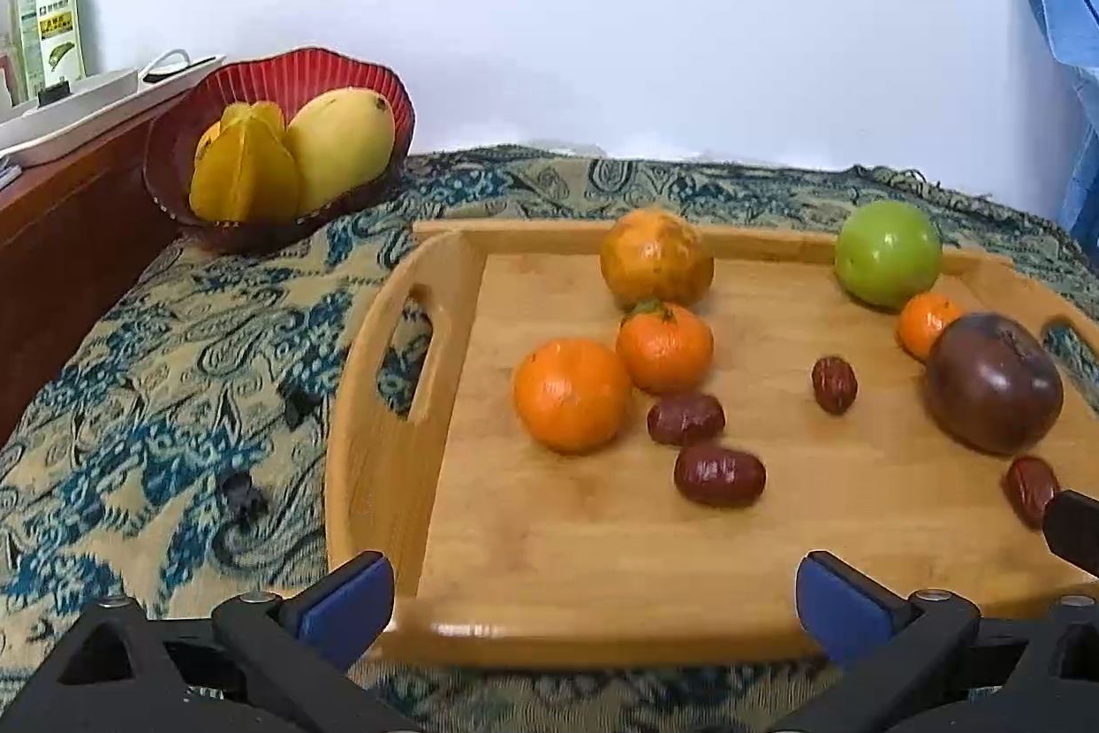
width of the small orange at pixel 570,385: 0.041m
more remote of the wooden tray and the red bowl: the red bowl
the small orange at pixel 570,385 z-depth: 0.226m
